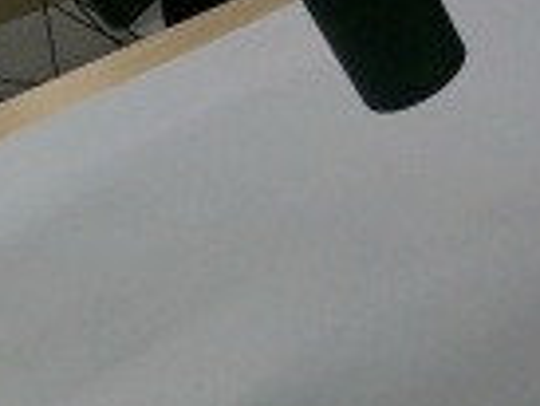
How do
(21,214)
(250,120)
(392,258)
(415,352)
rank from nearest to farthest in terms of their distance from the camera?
(415,352), (392,258), (21,214), (250,120)

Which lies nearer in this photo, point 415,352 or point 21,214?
point 415,352

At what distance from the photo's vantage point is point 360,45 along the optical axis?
7.23 inches

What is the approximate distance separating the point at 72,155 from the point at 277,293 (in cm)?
17.2

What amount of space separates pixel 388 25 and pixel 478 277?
7.28 inches

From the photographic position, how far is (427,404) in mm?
286

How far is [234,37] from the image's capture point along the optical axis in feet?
1.959

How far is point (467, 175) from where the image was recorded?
413mm

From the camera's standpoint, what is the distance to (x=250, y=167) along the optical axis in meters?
0.436

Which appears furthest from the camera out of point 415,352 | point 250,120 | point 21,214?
point 250,120

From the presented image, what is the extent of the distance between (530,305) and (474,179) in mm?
95

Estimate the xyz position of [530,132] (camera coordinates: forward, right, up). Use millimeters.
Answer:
(446, 126, 34)

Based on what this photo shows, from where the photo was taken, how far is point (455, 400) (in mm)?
287

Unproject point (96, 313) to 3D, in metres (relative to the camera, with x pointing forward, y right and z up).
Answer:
(0.339, -0.071, -0.045)

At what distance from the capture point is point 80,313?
1.114 ft

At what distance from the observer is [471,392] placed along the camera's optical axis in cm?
29.0

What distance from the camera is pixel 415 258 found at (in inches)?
14.09

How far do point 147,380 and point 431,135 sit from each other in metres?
0.215

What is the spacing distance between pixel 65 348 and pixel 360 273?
0.399ft

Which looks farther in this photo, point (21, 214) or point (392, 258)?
point (21, 214)

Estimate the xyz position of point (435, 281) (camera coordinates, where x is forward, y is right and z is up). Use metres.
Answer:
(0.343, 0.063, -0.031)

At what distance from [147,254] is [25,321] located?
0.209 ft

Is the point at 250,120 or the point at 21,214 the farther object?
the point at 250,120
